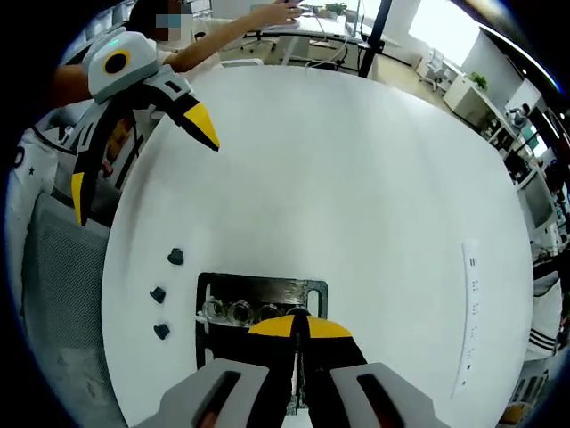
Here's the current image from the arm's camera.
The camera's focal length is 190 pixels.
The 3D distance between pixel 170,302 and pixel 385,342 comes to 26 centimeters.
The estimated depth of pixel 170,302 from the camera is 17 centimeters.
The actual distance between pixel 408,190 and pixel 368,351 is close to 23 centimeters.
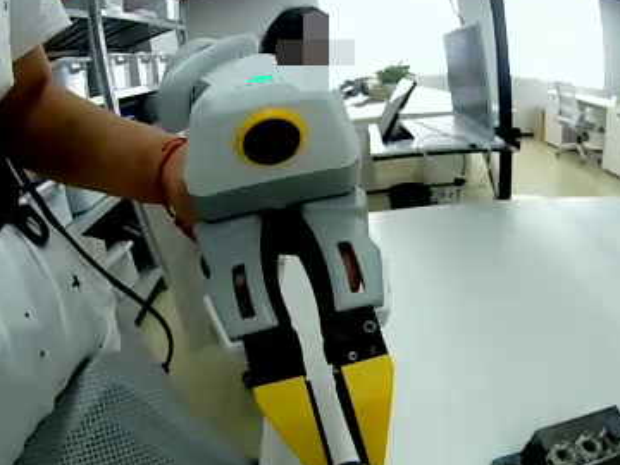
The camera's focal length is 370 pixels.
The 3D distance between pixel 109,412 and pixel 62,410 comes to 3 centimeters.
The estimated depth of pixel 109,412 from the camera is 19 centimeters.
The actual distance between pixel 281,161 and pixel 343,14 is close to 465 centimeters.
